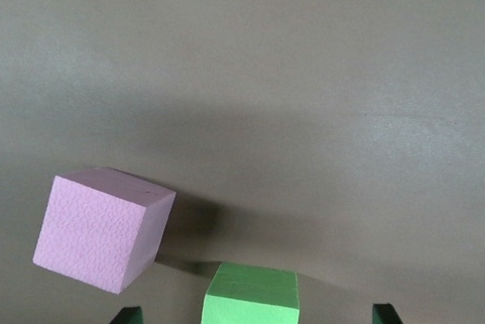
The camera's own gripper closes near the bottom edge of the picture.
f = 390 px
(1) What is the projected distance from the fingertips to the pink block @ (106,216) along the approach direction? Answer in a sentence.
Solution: Ignoring sideways offset, the pink block @ (106,216) is ahead of the fingertips along the approach axis by 7.9 cm.
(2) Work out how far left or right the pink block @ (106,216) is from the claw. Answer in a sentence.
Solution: The off-center distance of the pink block @ (106,216) from the gripper centerline is 9.8 cm to the left.
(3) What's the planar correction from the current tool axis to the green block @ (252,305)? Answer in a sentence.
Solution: The alignment correction needed for the green block @ (252,305) in the gripper's frame is 0.9 cm to the left and 3.6 cm down.
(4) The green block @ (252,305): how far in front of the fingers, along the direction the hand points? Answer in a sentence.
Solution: The approach depth from the fingertips to the green block @ (252,305) is about 7.8 cm.
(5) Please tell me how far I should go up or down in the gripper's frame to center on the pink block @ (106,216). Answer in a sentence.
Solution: The vertical component of the pink block @ (106,216)'s offset from the gripper axis, in the wrist image, is 2.1 cm up.
